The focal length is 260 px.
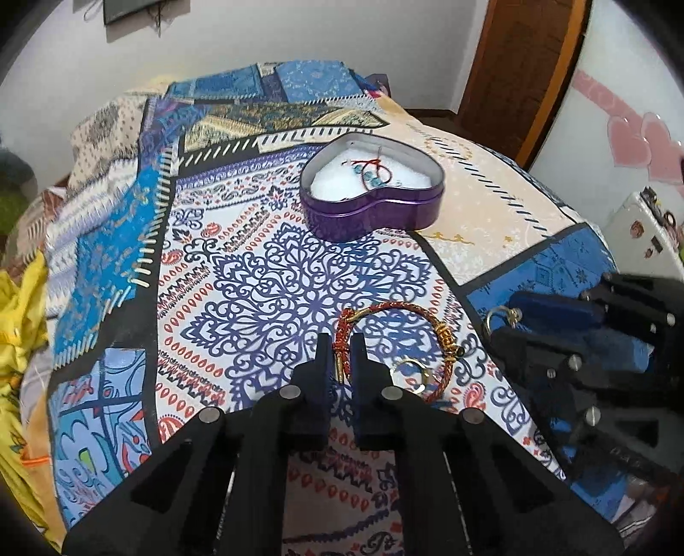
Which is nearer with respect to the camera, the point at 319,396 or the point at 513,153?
the point at 319,396

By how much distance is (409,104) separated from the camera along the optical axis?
5.266 feet

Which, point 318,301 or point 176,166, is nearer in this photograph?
point 318,301

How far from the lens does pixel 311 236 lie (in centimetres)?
17.8

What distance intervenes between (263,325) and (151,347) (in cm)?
6.2

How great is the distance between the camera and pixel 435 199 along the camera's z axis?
161 millimetres

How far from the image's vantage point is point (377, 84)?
112.5 cm

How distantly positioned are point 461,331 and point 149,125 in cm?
54.1

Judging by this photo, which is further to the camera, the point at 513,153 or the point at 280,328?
the point at 513,153

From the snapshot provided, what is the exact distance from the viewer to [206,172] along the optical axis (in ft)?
0.68

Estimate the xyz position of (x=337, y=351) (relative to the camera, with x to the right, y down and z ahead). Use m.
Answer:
(-0.003, 0.036, 0.122)

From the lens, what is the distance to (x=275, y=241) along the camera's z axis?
6.82 inches

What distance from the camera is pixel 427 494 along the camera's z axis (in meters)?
0.04

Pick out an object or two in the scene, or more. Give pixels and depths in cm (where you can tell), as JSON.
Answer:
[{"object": "red-and-gold braided bracelet", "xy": [428, 317]}, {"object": "patterned bedspread", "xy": [265, 291], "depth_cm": 14.7}, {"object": "wooden door", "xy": [526, 64]}]

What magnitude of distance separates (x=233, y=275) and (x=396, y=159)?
0.493ft

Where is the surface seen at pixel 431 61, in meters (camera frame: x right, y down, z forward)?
(0.625, -1.498, 1.306)

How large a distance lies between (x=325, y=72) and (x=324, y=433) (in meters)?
0.75

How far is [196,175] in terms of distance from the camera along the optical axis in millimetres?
204
